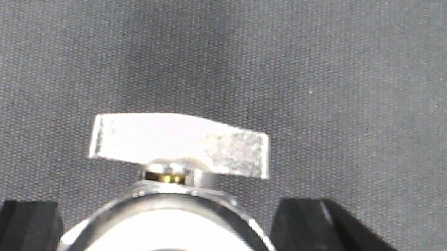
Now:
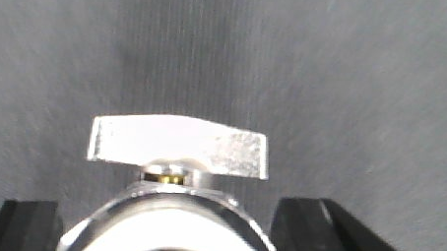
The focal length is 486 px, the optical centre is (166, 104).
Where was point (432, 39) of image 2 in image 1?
[404, 119]
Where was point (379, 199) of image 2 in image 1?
out of view
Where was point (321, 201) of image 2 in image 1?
on the gripper
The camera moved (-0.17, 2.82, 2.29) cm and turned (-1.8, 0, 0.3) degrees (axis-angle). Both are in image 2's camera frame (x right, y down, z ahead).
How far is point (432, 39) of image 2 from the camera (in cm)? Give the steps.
Match in image 1: (404, 119)
Lens distortion: small
Without the rotation = (404, 119) rotated by (1.8, 0, -0.3) degrees = (404, 102)
Parallax in y = 102 - 39 = 63 px
Pixels from centre = 102 - 104 = -2 px
Depth = (focal length * move down - pixels from centre * move ahead) / parallax = (486 * 2.82 - (-2) * 2.29) / 63 = (1370.52 - (-4.58)) / 63 = 1375.1 / 63 = 21.8 cm
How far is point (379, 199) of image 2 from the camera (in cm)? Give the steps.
Match in image 1: out of view, so can't triangulate
Estimated depth ~ 21.4 cm
